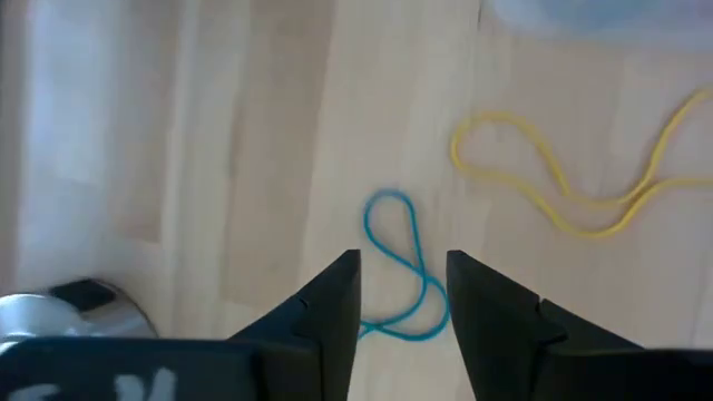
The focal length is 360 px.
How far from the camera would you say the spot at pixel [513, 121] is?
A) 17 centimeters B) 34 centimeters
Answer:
A)
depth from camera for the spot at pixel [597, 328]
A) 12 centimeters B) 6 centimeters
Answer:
B)
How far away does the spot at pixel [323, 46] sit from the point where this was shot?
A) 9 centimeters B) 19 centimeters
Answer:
B)
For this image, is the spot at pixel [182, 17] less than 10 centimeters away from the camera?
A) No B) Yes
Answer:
A)
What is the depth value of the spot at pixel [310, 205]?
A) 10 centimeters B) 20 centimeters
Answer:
B)
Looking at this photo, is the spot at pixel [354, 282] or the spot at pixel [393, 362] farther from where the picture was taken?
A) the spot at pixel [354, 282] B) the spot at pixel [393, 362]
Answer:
B)
